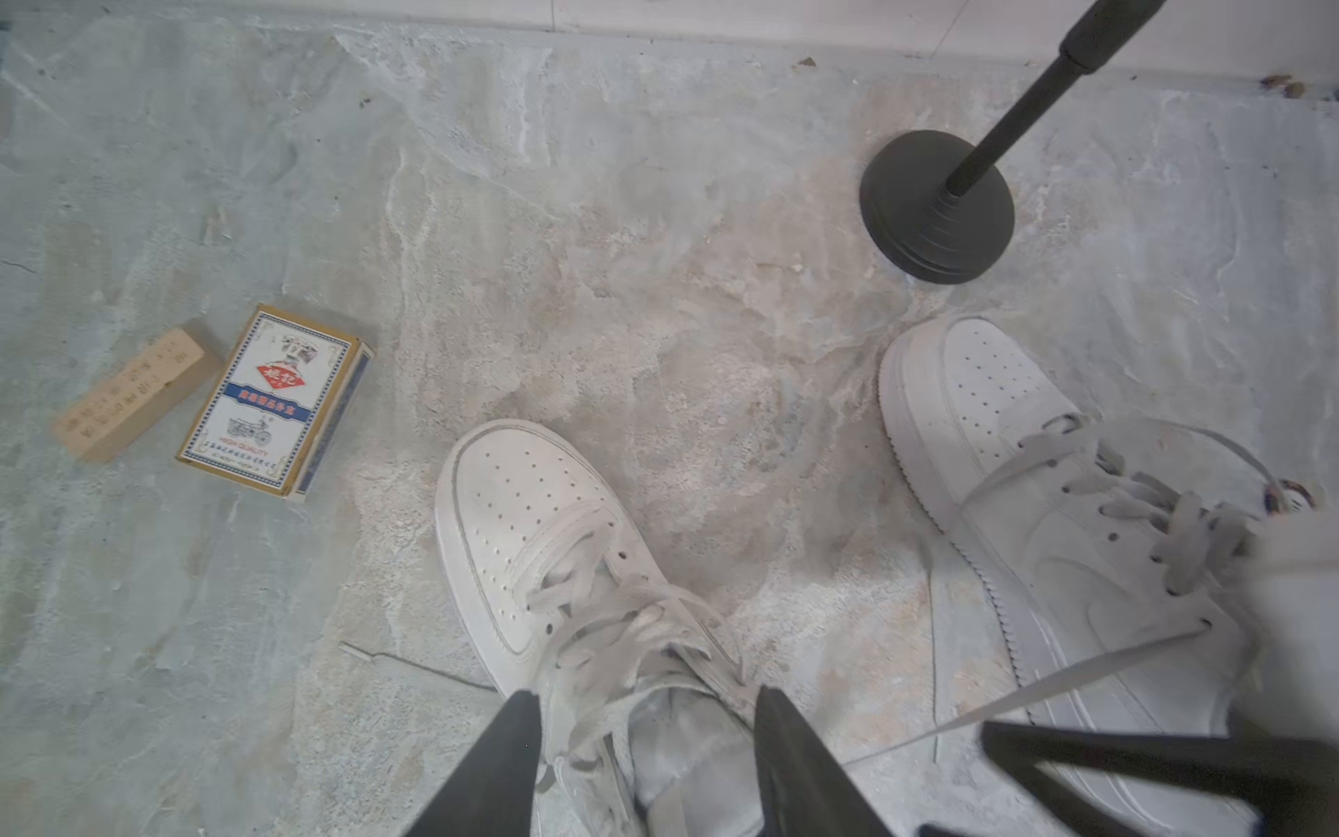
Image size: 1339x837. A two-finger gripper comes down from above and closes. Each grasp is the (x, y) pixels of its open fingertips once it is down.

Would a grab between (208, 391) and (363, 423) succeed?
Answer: Yes

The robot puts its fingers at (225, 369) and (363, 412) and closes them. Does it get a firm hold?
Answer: Yes

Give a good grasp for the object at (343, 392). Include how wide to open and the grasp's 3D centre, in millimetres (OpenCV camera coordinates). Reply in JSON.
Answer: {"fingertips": [[235, 335], [377, 402]], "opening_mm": 85, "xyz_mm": [-190, -37, 259]}

